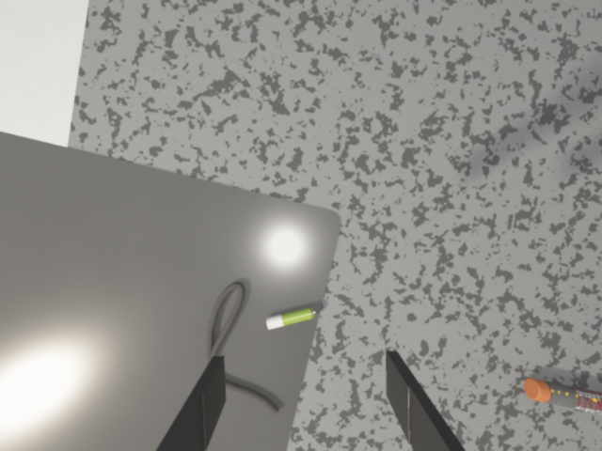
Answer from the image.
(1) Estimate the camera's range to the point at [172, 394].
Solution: About 28cm from the camera.
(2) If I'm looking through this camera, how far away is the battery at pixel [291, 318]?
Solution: Roughly 27cm from the viewpoint.
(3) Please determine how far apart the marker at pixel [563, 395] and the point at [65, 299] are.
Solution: Around 47cm, point to point.
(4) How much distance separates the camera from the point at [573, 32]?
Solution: Roughly 28cm from the viewpoint.
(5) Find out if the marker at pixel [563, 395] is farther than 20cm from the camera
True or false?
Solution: true
